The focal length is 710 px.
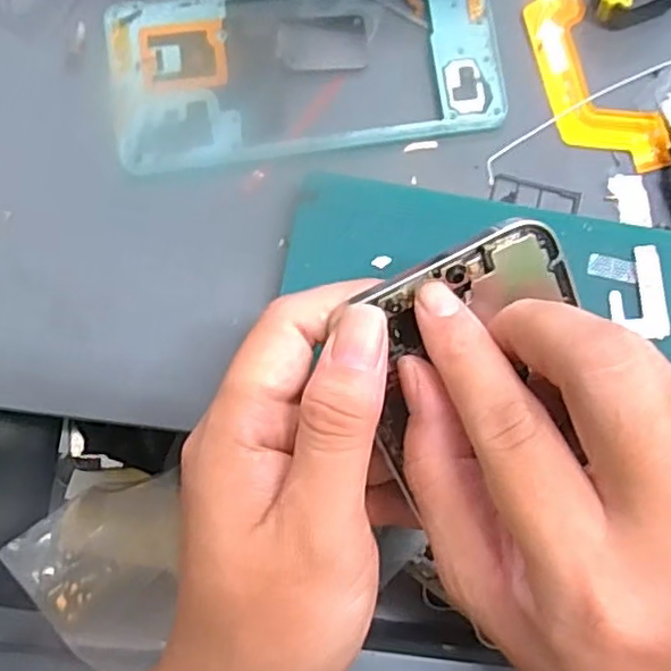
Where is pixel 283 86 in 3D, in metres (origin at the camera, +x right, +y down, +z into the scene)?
(-0.022, -0.105, 0.306)

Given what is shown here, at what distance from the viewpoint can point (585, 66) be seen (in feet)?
1.009

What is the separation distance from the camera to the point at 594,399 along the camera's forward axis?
0.167 m

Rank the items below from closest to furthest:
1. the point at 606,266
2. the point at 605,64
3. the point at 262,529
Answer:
the point at 262,529 < the point at 606,266 < the point at 605,64

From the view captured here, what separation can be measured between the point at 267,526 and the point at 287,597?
0.069 feet

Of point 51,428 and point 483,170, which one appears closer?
point 483,170

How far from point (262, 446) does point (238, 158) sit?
5.57 inches

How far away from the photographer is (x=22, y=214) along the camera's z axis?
29.8 cm

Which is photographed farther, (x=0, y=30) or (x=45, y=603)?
(x=45, y=603)

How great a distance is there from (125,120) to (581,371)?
0.721ft

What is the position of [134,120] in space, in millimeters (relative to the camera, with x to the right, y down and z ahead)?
(-83, -88, 301)

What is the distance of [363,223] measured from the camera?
11.25 inches

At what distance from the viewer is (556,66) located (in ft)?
1.010

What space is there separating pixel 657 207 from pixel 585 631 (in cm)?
19.9

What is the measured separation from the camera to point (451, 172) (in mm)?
303

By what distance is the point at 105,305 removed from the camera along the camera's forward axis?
0.974 ft

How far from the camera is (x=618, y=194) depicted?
11.82 inches

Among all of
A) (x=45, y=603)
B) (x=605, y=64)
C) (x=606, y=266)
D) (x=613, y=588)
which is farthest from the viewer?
(x=45, y=603)

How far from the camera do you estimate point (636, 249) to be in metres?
0.277

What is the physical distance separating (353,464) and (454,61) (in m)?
0.189

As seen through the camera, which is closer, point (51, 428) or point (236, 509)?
point (236, 509)

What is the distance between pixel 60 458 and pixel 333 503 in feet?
0.956

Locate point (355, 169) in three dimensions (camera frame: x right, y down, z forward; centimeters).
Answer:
(0.9, -7.0, 30.2)
